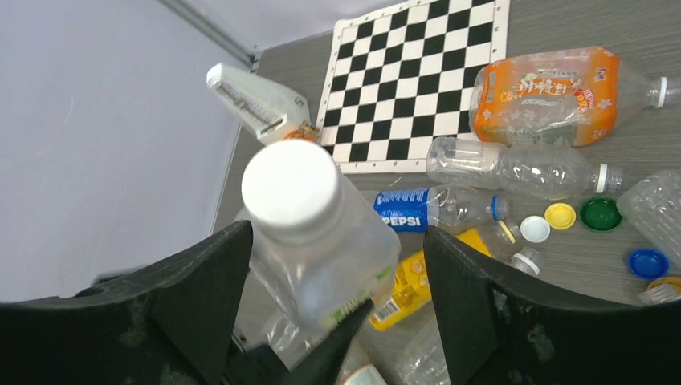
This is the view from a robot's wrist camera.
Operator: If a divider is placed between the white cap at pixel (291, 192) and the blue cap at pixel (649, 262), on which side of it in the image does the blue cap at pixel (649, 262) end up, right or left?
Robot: Right
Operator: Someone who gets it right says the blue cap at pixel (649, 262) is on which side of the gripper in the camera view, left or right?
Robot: Right
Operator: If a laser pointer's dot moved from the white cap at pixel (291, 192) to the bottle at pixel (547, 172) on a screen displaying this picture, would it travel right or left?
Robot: Right
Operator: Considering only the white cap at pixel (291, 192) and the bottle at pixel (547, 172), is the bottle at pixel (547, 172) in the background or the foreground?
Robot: The background
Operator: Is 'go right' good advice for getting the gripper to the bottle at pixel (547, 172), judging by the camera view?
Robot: Yes
